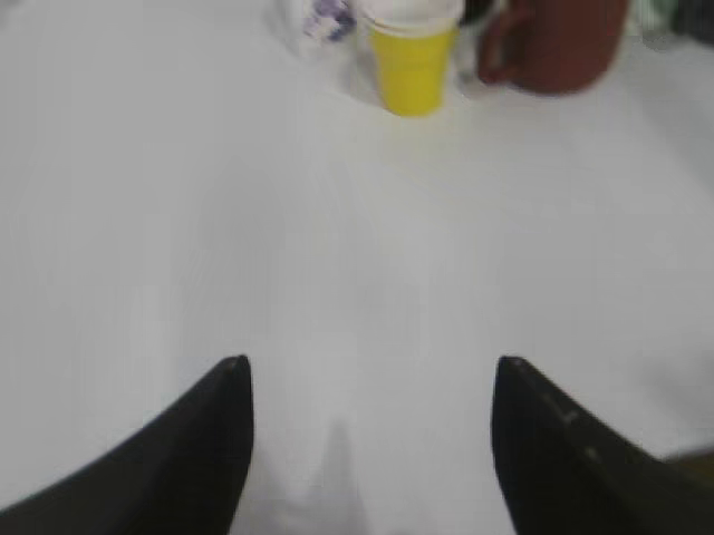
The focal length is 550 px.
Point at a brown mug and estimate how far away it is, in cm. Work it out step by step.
Location: (555, 46)
Edge pixels: (479, 47), (617, 47)
Size in pixels = 617 - 479 = 138 px
Actual size: about 10.2 cm
Distance = focal length * actual size / size in pixels = 550 * 10.2 / 138 = 40.7 cm
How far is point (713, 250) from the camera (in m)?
0.335
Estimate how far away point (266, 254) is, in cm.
35.5
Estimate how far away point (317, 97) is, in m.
0.453
